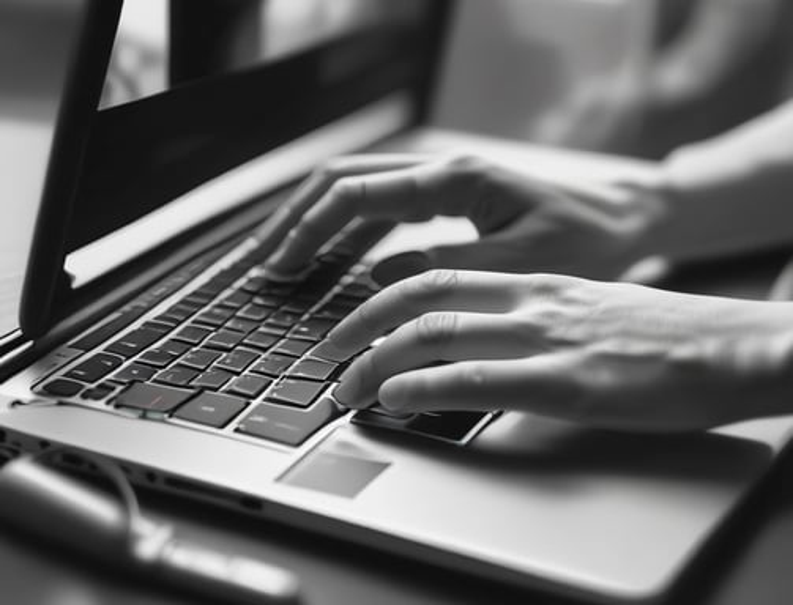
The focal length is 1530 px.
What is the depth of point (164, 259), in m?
0.534
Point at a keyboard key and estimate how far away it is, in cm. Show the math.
Pixel: (289, 421)
Edges: (237, 429), (342, 415)
Apparent size = √((342 - 237)² + (429 - 415)²) = 106 px
True size ≈ 3.0 cm
Depth = focal length × true size / apparent size = 1530 × 3.0 / 106 = 43.3 cm
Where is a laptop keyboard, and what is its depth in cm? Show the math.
Pixel: (237, 350)
Edges: (38, 388), (489, 416)
Apparent size = √((489 - 38)² + (416 - 388)²) = 452 px
True size ≈ 13.9 cm
Depth = focal length × true size / apparent size = 1530 × 13.9 / 452 = 47.1 cm
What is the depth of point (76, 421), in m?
0.439
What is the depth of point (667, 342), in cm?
43.9
